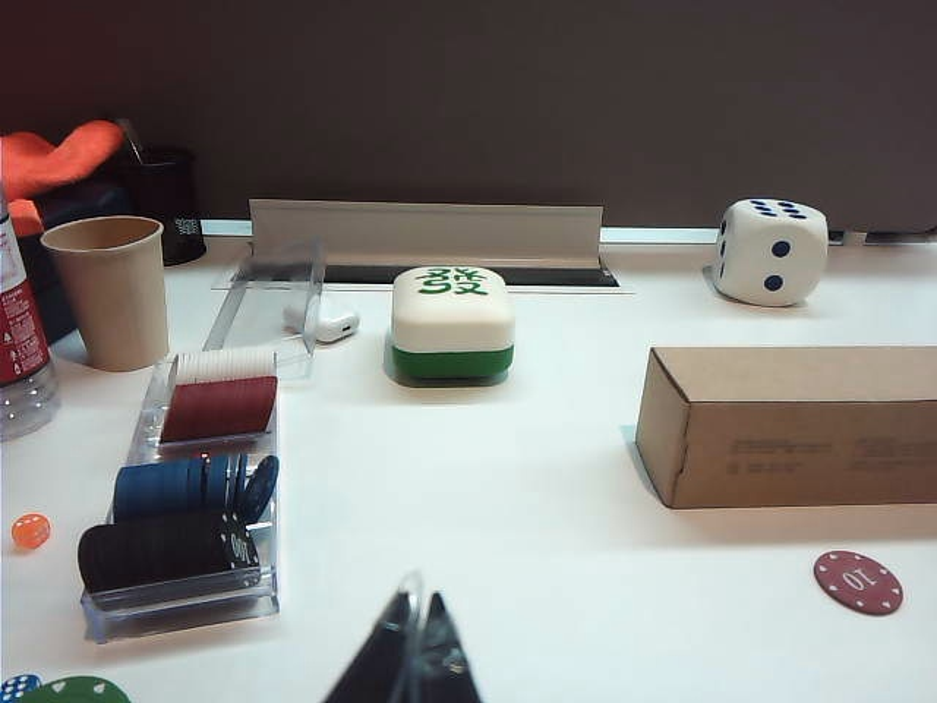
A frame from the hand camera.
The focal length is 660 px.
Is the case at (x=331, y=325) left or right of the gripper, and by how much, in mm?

About 111 mm to the left, I think.

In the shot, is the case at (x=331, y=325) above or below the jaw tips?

The case at (x=331, y=325) appears above the jaw tips in the shot.

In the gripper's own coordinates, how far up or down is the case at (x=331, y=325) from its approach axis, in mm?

Move the gripper 153 mm down.

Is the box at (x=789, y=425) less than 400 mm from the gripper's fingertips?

yes

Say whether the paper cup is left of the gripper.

yes

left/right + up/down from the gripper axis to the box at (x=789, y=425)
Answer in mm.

The gripper should go 167 mm to the right and 121 mm down.

